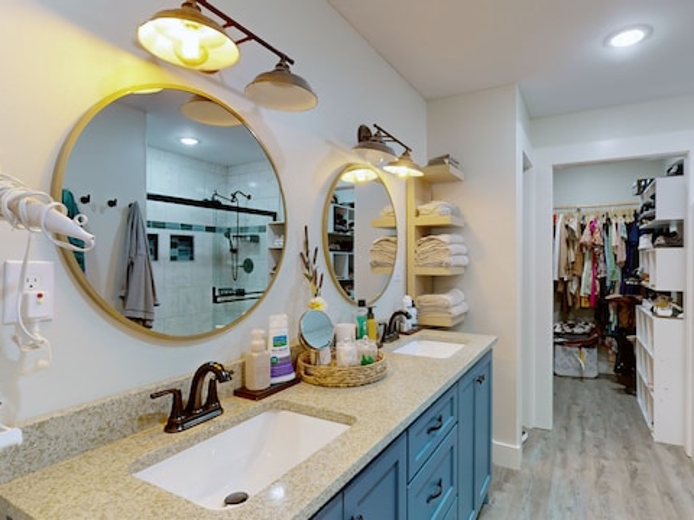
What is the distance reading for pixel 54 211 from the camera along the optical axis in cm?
81

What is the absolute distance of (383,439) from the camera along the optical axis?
40.7 inches

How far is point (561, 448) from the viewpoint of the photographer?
273cm

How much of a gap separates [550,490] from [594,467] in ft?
1.53

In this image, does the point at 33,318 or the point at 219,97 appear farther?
the point at 219,97

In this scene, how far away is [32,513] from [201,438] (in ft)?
1.26

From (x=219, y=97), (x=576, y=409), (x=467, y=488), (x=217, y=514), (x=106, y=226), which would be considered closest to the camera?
(x=217, y=514)

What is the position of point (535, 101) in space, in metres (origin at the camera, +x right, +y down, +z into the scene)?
(1.37, -1.15, 2.78)

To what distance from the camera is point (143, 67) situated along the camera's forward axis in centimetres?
115

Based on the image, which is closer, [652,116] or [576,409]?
[652,116]

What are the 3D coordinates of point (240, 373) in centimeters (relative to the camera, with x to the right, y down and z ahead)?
(-35, 39, 139)

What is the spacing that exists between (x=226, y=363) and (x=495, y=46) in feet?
6.75

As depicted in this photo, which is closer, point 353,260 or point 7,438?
point 7,438

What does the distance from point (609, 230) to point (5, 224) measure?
4789 mm

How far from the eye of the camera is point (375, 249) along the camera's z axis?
2238 mm

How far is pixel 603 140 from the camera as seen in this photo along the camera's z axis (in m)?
2.83

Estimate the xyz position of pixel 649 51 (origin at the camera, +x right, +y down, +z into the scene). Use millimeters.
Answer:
(1672, -1151, 2056)

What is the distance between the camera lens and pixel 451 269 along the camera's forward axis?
249 centimetres

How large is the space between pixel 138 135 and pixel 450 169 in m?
1.84

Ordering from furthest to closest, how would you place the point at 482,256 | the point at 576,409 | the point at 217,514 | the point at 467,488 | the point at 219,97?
the point at 576,409, the point at 482,256, the point at 467,488, the point at 219,97, the point at 217,514

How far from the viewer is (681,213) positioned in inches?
104

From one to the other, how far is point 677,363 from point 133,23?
359 cm

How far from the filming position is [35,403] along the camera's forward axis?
3.11ft
